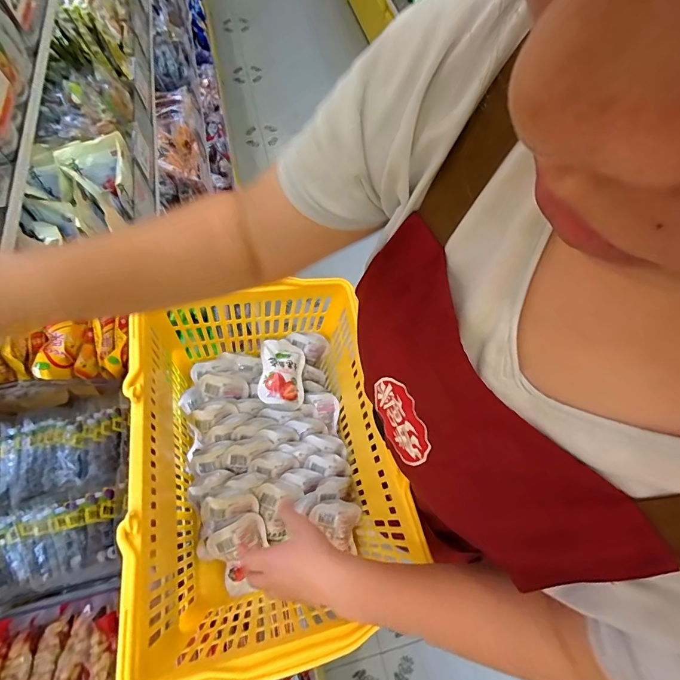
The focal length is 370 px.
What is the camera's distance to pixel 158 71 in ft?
3.575

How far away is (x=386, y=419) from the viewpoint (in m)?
0.329

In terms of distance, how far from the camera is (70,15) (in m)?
0.725

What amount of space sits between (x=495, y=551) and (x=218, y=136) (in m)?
1.558

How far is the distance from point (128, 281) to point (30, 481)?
327 mm

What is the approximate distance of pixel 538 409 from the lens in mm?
207

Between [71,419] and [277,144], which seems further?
[277,144]

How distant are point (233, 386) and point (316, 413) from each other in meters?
0.150

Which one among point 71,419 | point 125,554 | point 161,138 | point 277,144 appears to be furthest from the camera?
point 277,144

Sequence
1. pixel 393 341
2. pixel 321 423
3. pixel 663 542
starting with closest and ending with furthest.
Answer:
pixel 663 542
pixel 393 341
pixel 321 423

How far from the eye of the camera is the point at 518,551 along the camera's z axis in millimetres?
246

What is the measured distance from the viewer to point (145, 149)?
71.8 cm

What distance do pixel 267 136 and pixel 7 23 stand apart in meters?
1.724

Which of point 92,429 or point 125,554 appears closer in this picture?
point 125,554

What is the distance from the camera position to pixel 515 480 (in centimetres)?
22.8

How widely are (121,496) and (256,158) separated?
1.844m

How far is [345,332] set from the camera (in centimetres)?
61.6

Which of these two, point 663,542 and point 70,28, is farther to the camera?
point 70,28

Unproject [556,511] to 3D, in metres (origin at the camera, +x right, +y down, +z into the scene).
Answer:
(0.124, 0.098, 0.212)

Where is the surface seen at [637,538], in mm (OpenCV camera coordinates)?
(145, 97, 181)

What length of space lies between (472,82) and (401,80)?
3.8 centimetres

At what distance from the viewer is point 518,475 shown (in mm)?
224

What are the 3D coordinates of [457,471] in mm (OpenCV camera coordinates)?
(83, 93, 263)
